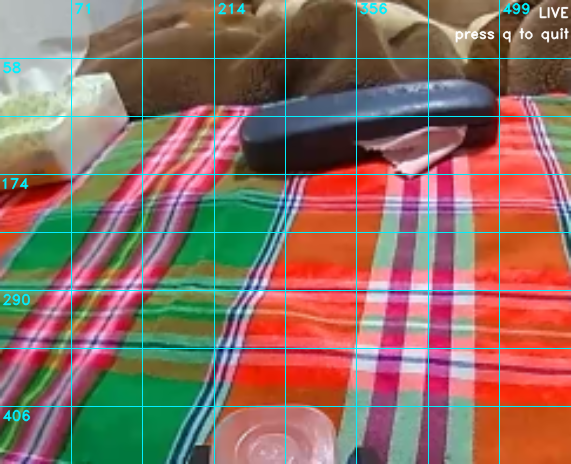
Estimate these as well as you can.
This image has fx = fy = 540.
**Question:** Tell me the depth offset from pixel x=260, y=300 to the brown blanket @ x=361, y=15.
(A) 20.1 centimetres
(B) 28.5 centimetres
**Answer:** (B)

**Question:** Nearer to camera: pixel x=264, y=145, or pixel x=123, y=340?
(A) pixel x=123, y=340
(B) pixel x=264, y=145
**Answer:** (A)

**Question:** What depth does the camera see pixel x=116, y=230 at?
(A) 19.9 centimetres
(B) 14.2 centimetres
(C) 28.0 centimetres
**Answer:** (C)

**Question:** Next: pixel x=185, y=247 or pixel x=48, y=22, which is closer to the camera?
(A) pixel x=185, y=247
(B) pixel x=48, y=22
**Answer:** (A)

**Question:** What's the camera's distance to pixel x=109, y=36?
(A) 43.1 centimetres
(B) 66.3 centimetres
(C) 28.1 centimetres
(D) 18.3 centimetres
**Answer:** (B)

